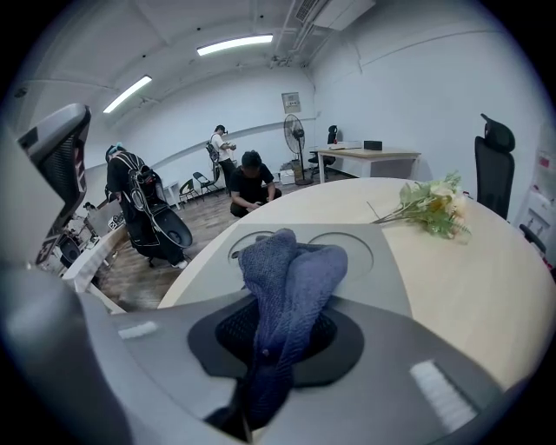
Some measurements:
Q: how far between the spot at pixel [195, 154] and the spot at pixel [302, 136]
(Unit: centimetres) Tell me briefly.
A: The distance from the spot at pixel [195, 154] to the spot at pixel [302, 136] is 292.0 centimetres.
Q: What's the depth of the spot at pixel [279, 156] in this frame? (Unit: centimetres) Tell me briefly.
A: In camera coordinates, the spot at pixel [279, 156] has a depth of 361.2 centimetres.
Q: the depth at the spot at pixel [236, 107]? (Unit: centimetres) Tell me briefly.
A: In this image, the depth of the spot at pixel [236, 107] is roughly 265.0 centimetres.
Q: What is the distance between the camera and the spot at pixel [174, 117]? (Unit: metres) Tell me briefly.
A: Measured from the camera, the spot at pixel [174, 117] is 2.355 metres away.
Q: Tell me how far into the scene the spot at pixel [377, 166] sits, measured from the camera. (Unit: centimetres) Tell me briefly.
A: The spot at pixel [377, 166] appears at a camera distance of 184.7 centimetres.
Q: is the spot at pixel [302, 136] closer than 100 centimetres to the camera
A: Nope
